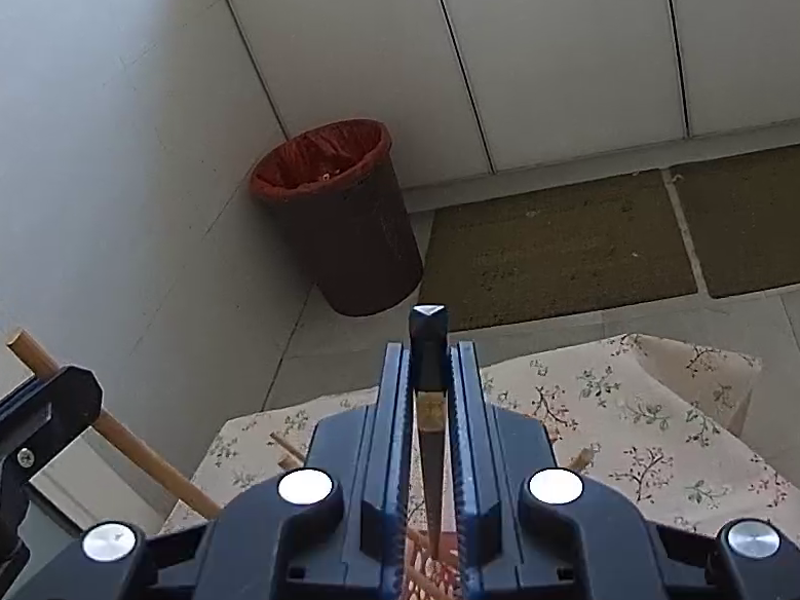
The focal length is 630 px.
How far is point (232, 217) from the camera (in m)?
1.07
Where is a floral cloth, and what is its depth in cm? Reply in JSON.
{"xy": [644, 400], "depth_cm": 53.1}
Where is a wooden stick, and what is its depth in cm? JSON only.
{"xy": [22, 344], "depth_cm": 16.0}
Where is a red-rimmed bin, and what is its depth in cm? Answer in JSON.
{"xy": [330, 191], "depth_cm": 101.8}
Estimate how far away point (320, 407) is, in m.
0.65
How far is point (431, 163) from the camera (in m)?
1.31
